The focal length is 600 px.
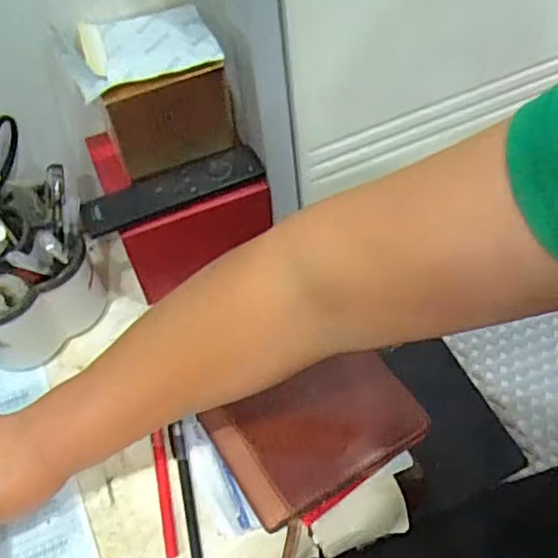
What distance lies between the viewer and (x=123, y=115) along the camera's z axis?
45.9 cm

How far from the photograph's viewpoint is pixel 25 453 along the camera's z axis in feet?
1.219

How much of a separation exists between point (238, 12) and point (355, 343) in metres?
0.277

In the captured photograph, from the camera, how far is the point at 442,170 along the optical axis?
0.283 meters

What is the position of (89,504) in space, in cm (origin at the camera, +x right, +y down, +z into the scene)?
(-15.2, 18.1, 45.6)

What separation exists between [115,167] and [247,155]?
118 millimetres

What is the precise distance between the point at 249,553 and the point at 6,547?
7.57 inches

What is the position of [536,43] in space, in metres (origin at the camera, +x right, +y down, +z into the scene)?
(0.217, -0.197, 0.546)

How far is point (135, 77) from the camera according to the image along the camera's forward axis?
1.454ft

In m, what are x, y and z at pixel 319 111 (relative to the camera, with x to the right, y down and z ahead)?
(0.031, -0.133, 0.498)

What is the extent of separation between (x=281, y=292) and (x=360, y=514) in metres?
0.235

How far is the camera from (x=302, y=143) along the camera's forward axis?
0.507m

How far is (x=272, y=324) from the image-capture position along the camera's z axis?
0.319m

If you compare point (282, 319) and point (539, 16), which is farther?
point (539, 16)

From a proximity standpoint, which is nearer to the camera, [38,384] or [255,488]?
[255,488]

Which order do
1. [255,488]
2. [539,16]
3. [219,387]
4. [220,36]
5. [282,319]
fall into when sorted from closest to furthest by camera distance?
[282,319]
[219,387]
[255,488]
[220,36]
[539,16]

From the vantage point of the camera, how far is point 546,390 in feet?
1.992

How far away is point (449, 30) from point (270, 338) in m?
0.330

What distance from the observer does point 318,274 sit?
0.293 m

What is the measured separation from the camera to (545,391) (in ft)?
1.991

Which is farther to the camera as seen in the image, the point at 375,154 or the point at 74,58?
the point at 375,154

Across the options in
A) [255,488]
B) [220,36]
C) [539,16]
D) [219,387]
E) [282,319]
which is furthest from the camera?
[539,16]

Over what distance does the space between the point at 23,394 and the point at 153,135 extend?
253 mm
